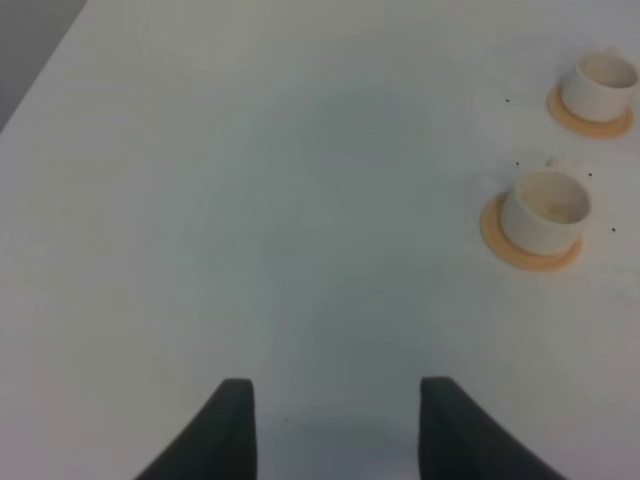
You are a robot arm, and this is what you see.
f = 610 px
[request] Give me the range from the camera to the point at (151,313).
[reply] 40.6 cm
[request] Please report the distance between the lens and the point at (263,210).
[reply] 45.4 cm
[request] Does the point at (206,388) fall at a range of less than 60 cm from the camera?
[reply] yes
